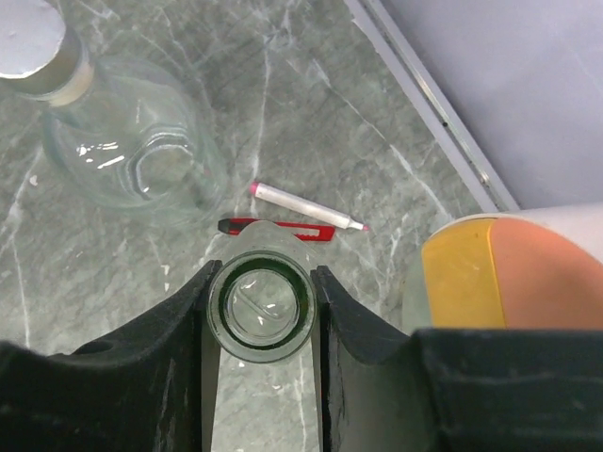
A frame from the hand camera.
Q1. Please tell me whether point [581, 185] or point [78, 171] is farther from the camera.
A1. point [581, 185]

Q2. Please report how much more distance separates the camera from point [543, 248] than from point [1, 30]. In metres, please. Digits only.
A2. 0.033

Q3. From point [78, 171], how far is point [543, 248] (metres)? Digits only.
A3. 0.232

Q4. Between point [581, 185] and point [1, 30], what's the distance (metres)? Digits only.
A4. 0.393

